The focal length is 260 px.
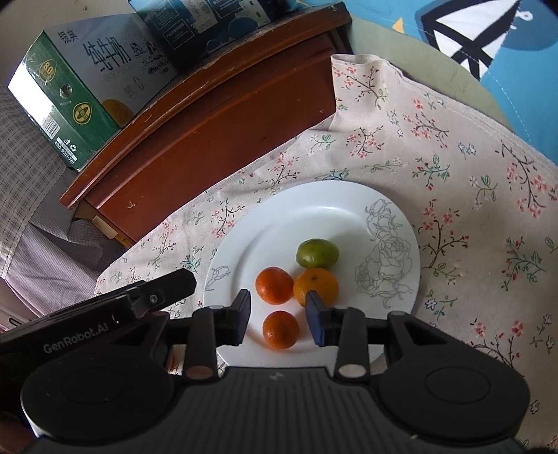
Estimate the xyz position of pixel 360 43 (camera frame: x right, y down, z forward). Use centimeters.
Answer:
(10.4, -23.2, 24.0)

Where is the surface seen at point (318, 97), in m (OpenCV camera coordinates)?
(0.057, -0.183, 0.309)

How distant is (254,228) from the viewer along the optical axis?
28.4 centimetres

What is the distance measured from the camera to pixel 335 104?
0.320 m

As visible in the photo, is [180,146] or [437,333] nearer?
[437,333]

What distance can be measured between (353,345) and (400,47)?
0.813ft

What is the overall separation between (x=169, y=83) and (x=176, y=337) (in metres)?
0.502

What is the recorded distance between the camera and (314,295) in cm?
12.5

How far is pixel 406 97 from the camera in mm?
198

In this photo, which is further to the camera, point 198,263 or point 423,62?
point 198,263

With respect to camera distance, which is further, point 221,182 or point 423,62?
point 221,182

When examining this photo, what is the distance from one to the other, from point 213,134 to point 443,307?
0.321 meters

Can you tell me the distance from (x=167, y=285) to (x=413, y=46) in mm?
263

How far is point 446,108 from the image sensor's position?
15.2cm

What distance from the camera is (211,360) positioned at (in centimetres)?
6.2

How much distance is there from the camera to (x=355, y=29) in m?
0.230

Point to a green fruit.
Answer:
(317, 253)

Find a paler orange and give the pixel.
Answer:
(316,286)

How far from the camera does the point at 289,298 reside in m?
0.213

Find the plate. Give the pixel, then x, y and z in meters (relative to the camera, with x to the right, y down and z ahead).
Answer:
(314, 209), at (0.040, -0.026, 0.265)
